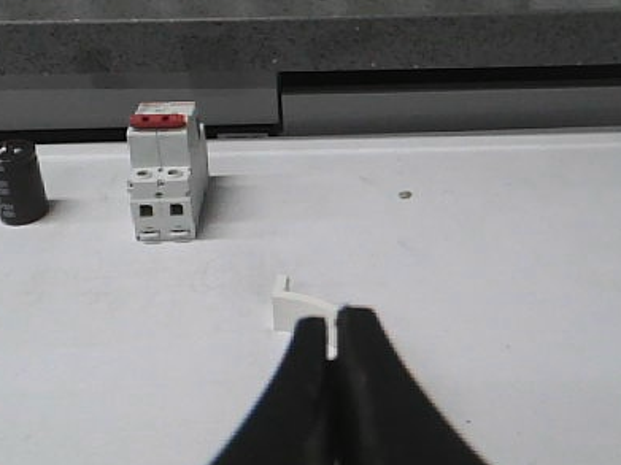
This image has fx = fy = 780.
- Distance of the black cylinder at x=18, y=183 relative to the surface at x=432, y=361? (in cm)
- 27.1 centimetres
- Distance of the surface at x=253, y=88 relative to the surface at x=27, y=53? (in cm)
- 15.6 centimetres
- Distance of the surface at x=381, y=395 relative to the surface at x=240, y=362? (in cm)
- 30.2 centimetres
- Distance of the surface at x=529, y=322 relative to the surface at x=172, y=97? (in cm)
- 30.6 centimetres
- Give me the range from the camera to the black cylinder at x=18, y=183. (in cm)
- 47.8 centimetres
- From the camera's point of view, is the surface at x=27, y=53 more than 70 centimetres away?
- nope
